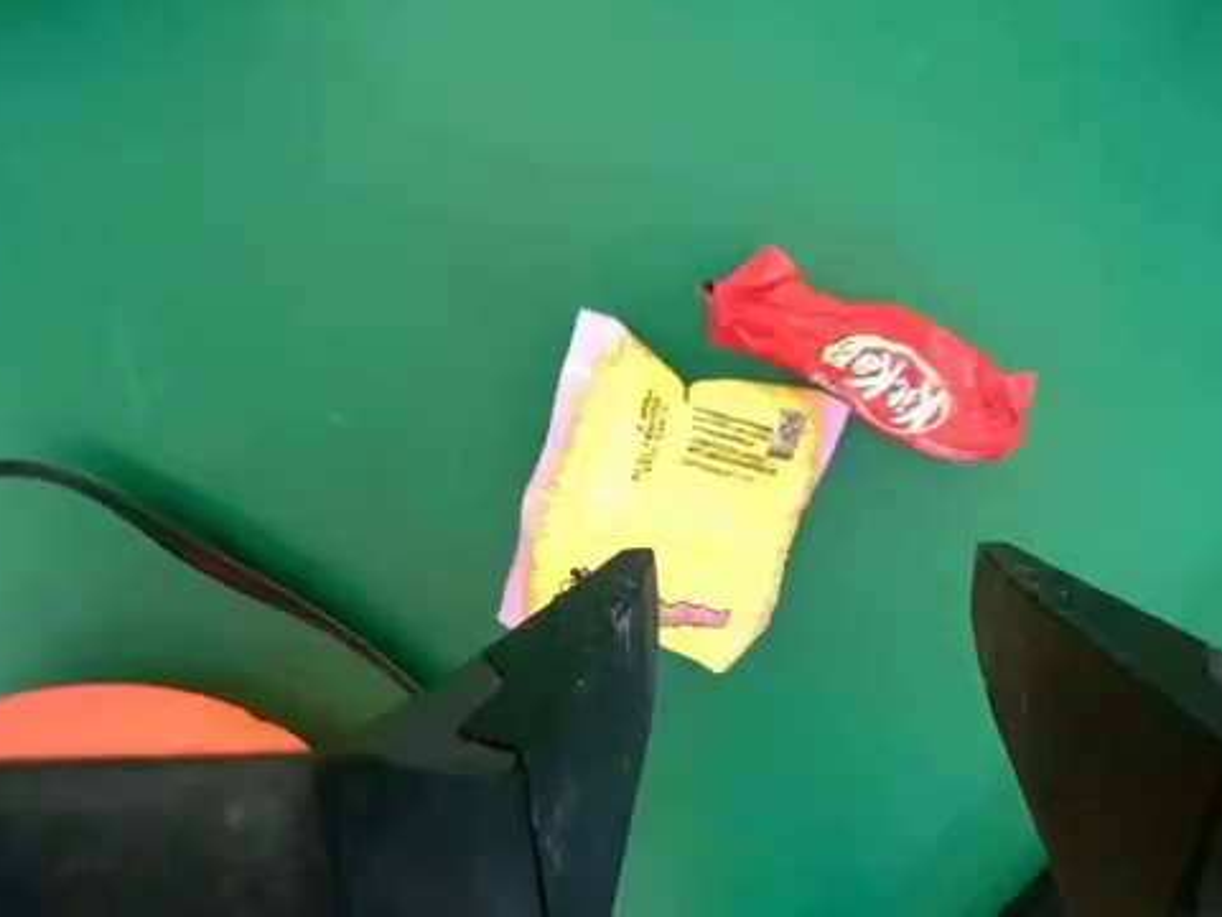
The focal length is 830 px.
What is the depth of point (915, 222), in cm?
21.7
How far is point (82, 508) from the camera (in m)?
0.219
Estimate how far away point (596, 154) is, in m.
0.210
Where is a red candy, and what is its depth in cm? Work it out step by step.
Location: (917, 380)
Opposite edges: (723, 281), (1021, 435)
Size in pixels = sqrt((1021 - 723)^2 + (435 - 281)^2) = 335 px
Physical size ≈ 8.6 cm
Depth = focal length * physical size / size in pixels = 830 * 8.6 / 335 = 21.3 cm
